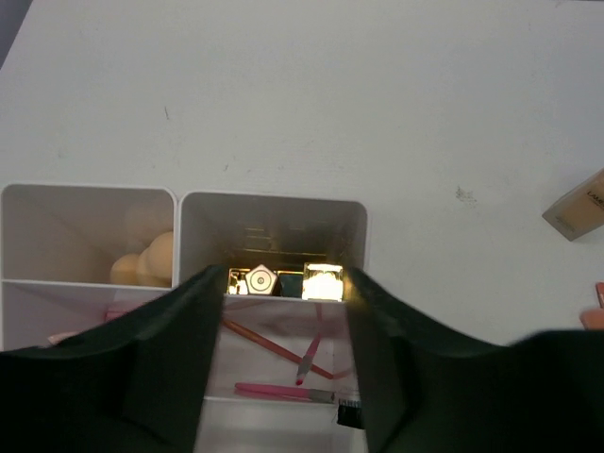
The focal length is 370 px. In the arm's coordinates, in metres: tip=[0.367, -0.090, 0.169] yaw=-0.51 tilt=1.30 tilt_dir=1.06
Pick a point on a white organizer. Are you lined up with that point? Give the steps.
White organizer: at (273, 203)
Spot straight below the gripper: (287, 303)
Gap right in the picture ≈ -0.007 m
Gap up in the picture ≈ 0.044 m
Picture right, in the arm's axes = (cos(yaw), sin(yaw)) = (cos(-0.51), sin(-0.51)) = (0.873, -0.488)
Picture up, in the arm's axes = (-sin(yaw), cos(yaw)) = (0.488, 0.873)
Move = gap right · picture right + gap up · picture up = -0.007 · (0.873, -0.488) + 0.044 · (0.488, 0.873) = (0.015, 0.042) m
Goal = tip + move = (0.367, -0.090) + (0.015, 0.042) = (0.382, -0.048) m
Length of the move = √(0.015² + 0.042²) = 0.045 m
Lined up (within 0.02 m)? 0.045 ≥ 0.02, so no
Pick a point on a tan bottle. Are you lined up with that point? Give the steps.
Tan bottle: at (578, 208)
Spot straight below the gripper: (287, 303)
Gap right in the picture ≈ 0.222 m
Gap up in the picture ≈ 0.088 m
Picture right, in the arm's axes = (cos(yaw), sin(yaw)) = (cos(-0.51), sin(-0.51)) = (0.873, -0.488)
Picture up, in the arm's axes = (-sin(yaw), cos(yaw)) = (0.488, 0.873)
Move = gap right · picture right + gap up · picture up = 0.222 · (0.873, -0.488) + 0.088 · (0.488, 0.873) = (0.237, -0.032) m
Goal = tip + move = (0.367, -0.090) + (0.237, -0.032) = (0.604, -0.122) m
Length of the move = √(0.237² + (-0.032)²) = 0.239 m
Lined up (within 0.02 m)? 0.239 ≥ 0.02, so no
